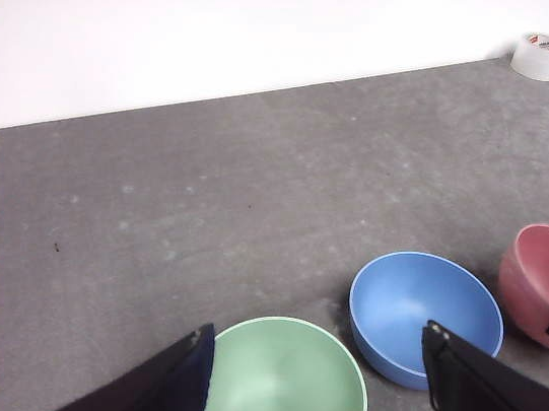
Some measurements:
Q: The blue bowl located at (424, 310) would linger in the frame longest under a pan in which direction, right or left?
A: Right.
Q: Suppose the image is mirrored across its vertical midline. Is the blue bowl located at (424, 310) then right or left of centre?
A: Left.
